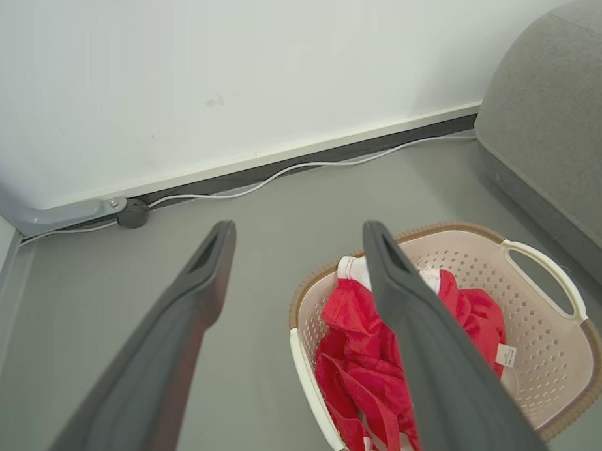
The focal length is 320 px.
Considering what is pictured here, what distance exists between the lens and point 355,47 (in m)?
0.522

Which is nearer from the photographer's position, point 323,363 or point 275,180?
point 323,363

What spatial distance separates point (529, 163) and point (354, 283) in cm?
34.2

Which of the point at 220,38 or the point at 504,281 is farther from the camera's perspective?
the point at 220,38

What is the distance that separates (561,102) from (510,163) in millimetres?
121

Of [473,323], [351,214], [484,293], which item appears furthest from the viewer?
[351,214]

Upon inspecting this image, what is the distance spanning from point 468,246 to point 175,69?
1.570 feet

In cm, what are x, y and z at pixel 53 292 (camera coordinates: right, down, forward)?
(-41.4, 11.4, 51.4)

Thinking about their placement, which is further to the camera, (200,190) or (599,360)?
(200,190)

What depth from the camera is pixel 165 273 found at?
0.528m

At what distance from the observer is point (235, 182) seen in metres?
0.635

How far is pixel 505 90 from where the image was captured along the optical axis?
0.483m

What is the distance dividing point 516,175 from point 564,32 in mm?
203

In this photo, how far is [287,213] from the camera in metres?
0.598

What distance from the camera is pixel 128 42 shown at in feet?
1.357

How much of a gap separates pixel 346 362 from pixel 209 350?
0.654ft

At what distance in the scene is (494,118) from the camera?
0.515 metres

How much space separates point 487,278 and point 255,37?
1.525 feet

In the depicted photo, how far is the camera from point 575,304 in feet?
1.029

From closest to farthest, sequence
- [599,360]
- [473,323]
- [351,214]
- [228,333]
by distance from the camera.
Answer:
[599,360] < [473,323] < [228,333] < [351,214]

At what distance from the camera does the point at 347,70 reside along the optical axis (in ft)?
1.803

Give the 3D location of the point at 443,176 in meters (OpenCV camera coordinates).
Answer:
(0.282, -0.098, 0.638)

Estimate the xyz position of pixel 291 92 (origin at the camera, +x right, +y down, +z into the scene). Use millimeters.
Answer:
(-15, -231, 546)
